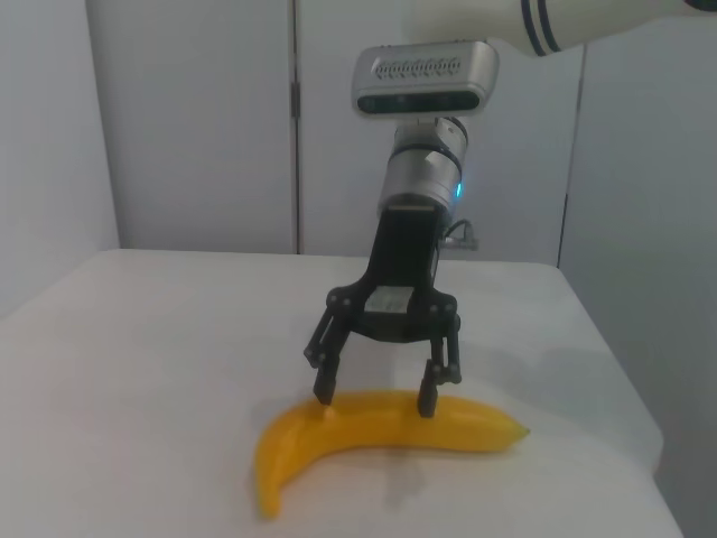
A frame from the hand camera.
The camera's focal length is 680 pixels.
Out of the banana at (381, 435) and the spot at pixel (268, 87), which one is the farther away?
The spot at pixel (268, 87)
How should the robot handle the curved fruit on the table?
Grip it gently around the middle.
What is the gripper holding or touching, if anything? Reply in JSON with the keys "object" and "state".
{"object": "banana", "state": "fingers at the banana, which is still resting on the table"}
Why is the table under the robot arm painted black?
The table isn't black; its surface is white.
